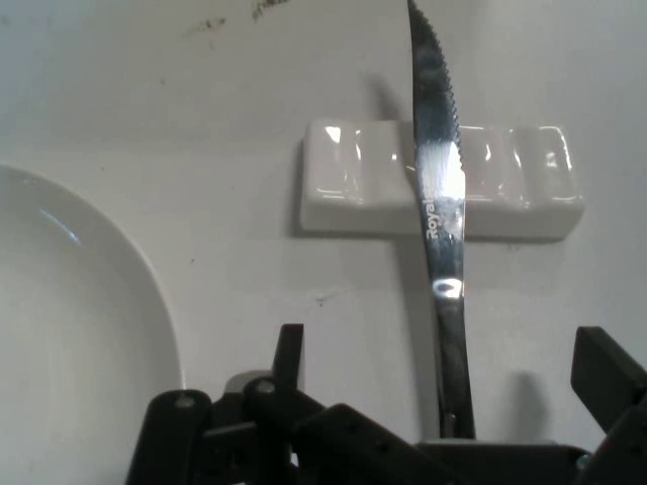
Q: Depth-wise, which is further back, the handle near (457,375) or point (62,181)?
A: Looks like point (62,181).
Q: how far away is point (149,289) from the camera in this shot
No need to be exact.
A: Looks like 21 centimetres.
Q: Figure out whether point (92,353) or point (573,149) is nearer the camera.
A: point (92,353)
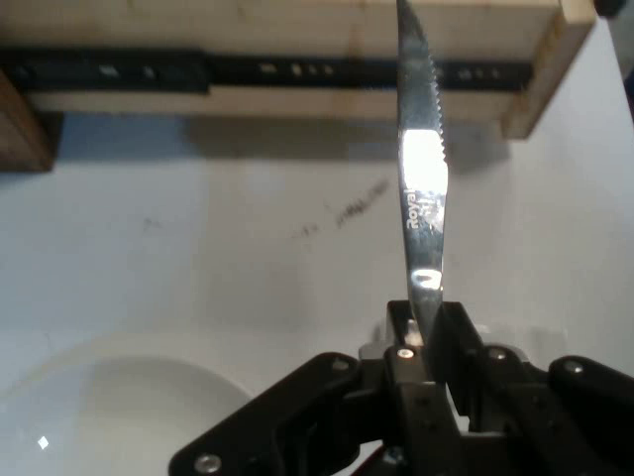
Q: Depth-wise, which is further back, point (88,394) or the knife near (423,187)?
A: Looks like point (88,394).
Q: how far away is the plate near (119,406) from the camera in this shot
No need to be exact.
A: Looks like 32 centimetres.
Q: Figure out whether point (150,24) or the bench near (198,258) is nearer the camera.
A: point (150,24)
